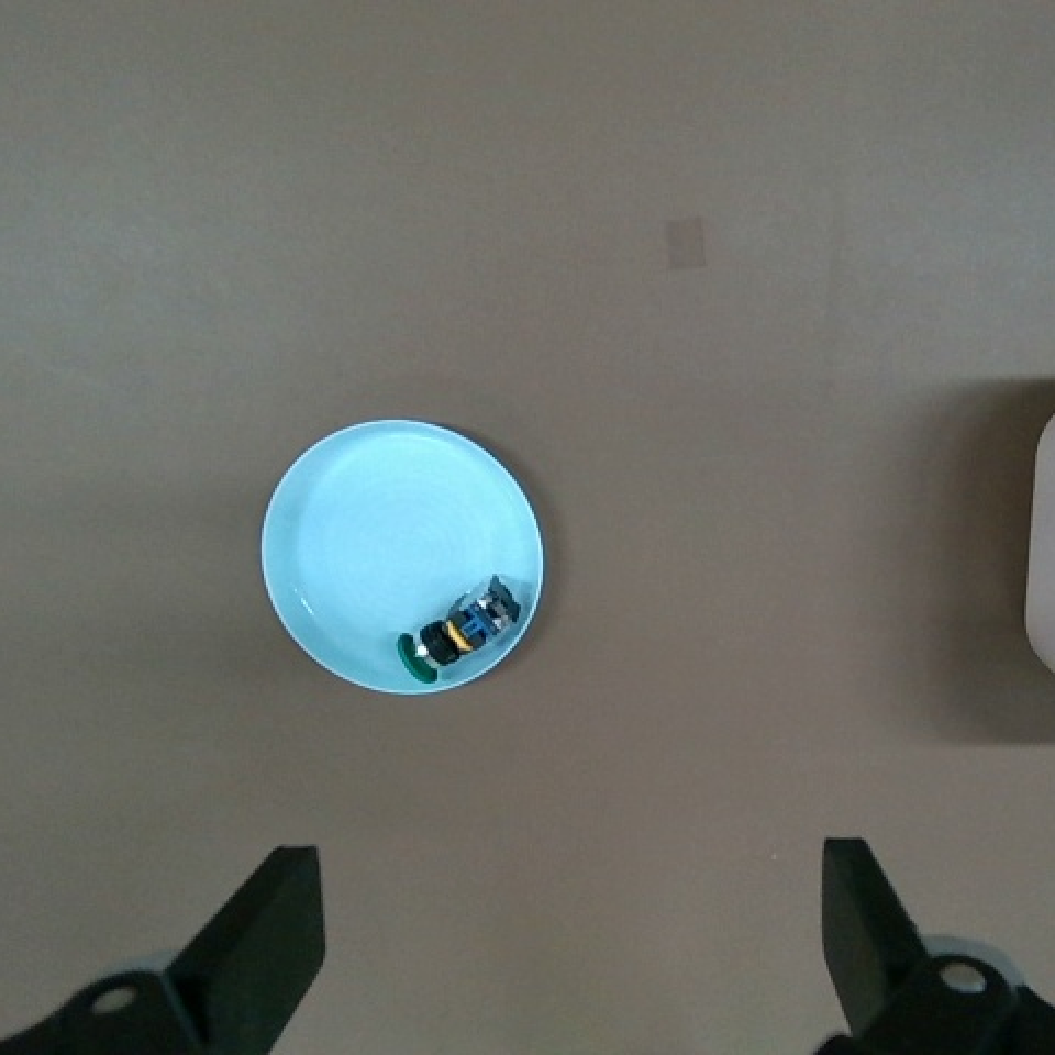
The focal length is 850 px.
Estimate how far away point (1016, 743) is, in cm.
60.3
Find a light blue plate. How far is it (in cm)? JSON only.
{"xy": [396, 515], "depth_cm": 57.0}
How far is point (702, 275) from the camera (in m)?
0.539
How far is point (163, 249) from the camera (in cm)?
53.7
